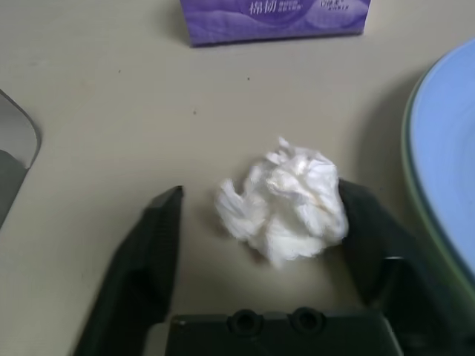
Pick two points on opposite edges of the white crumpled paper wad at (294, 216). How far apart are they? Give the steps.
Physical span ≈ 4.0 cm
Opposite edges: (255, 164), (321, 252)
Span in pixels = √((321 - 255)² + (252 - 164)²) = 110 px
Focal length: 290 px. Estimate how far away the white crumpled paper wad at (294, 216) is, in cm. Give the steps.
Distance from the camera = focal length × physical span / span in pixels = 290 × 4.0 / 110 = 10.5 cm
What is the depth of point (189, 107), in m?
0.17
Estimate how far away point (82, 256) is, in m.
0.12
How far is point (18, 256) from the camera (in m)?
0.12
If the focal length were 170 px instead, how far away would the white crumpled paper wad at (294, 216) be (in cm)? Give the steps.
Distance from the camera = focal length × physical span / span in pixels = 170 × 4.0 / 110 = 6.2 cm
